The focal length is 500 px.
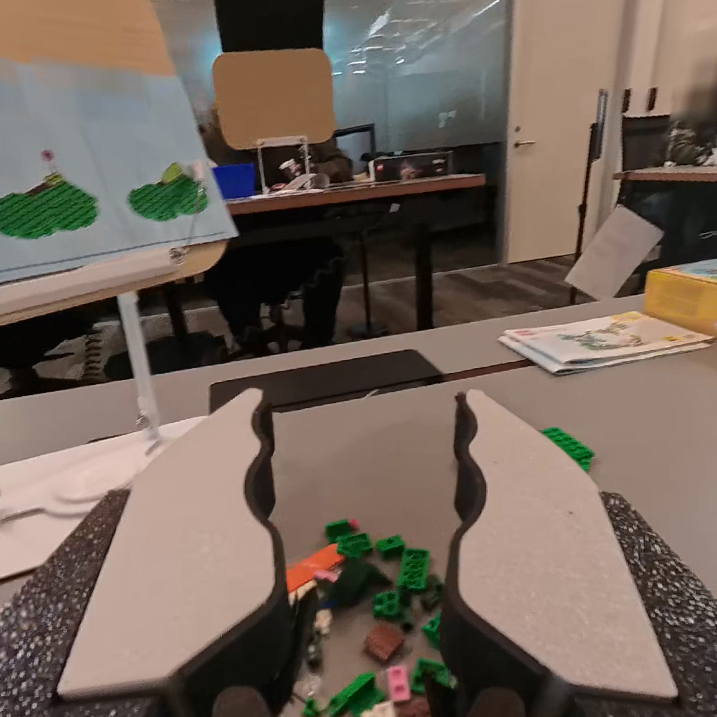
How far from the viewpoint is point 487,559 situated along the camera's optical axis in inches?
2.92

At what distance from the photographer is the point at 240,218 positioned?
5.654ft

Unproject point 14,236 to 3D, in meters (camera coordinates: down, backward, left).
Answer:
(-0.071, -0.328, 0.213)

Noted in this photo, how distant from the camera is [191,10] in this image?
3.421 meters

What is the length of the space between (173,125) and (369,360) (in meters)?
0.309

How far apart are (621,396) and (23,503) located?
0.520 meters

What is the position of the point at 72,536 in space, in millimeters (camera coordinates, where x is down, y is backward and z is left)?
(30, -78, 46)

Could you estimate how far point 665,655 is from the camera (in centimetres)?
5.9

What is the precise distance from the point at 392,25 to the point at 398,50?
0.139 m

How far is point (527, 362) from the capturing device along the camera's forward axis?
0.573 meters

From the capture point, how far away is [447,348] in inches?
25.08

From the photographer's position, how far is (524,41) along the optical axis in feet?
12.929

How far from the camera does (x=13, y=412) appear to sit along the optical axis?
561 mm

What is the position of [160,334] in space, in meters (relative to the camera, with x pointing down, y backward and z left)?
(-0.120, -3.442, 1.332)

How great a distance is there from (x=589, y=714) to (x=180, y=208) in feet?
1.412

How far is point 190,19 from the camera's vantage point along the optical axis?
3.431 meters
